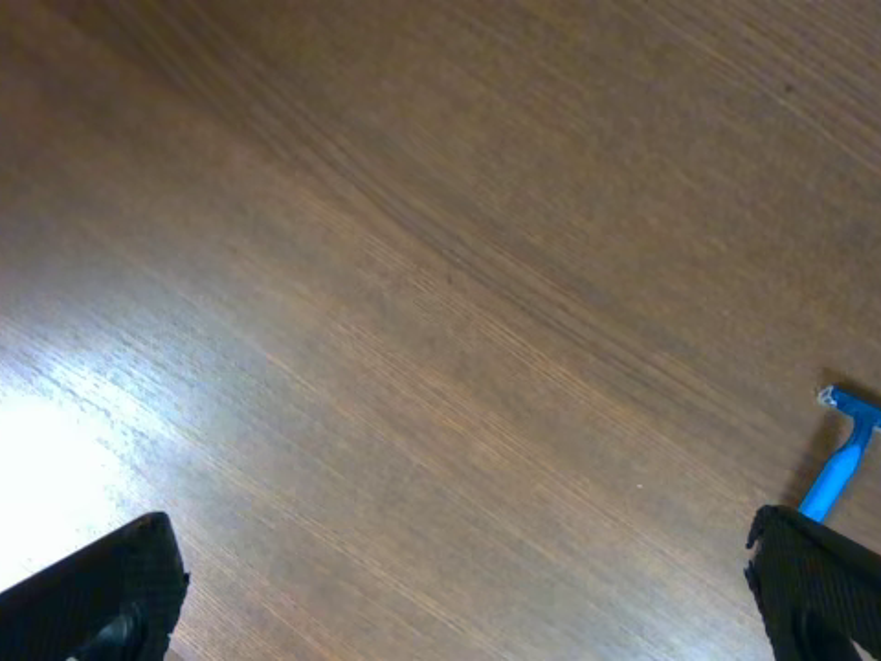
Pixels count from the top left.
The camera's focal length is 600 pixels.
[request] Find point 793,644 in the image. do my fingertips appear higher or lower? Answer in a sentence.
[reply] In the image, the fingertips appear higher than point 793,644.
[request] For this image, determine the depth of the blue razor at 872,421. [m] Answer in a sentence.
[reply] Its depth is about 0.31 m.
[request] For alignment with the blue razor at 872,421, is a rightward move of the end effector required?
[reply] Yes
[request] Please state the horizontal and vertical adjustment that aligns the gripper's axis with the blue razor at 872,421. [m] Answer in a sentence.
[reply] Move 0.21 m right and 0.11 m down.
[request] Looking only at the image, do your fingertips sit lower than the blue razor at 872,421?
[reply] Yes.
